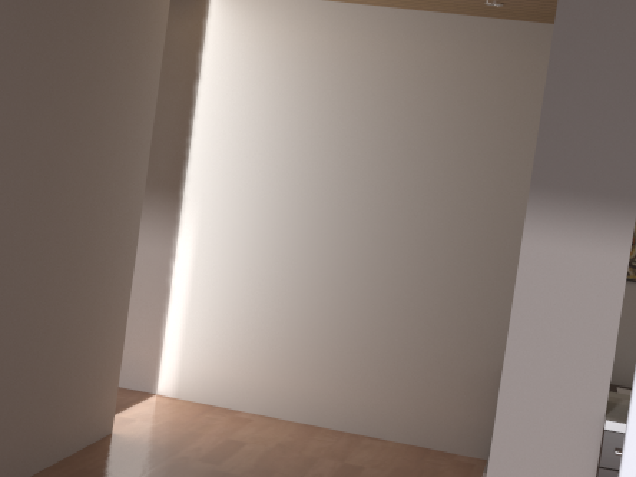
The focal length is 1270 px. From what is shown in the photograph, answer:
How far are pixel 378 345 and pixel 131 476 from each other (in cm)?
223

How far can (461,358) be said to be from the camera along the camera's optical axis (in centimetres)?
800

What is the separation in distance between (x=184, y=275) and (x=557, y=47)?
397cm

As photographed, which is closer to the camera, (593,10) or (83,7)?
(593,10)

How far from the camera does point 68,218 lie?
19.9 feet

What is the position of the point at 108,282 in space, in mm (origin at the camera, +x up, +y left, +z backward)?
(-239, 1124, -6755)

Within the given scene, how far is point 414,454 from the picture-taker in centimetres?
784

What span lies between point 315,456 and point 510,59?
268cm

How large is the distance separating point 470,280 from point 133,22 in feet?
9.03

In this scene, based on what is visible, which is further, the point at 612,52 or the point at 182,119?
the point at 182,119

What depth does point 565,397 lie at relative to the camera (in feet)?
16.4

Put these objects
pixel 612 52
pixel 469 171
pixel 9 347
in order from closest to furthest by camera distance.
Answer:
pixel 612 52, pixel 9 347, pixel 469 171

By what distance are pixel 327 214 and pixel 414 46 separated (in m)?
1.19

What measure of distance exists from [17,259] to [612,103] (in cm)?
260

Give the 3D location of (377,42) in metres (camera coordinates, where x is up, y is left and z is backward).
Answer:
(1.24, -0.37, -8.02)

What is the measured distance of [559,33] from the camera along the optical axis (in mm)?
4932

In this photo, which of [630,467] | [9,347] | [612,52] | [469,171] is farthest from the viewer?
[469,171]

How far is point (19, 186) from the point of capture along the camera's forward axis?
5467mm

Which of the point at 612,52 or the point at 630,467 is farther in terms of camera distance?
the point at 612,52

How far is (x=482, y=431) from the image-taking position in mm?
7998

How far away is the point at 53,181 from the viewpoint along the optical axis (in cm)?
583

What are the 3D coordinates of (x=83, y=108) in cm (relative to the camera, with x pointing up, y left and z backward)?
(63, 113, -604)

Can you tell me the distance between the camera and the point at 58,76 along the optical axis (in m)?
5.69
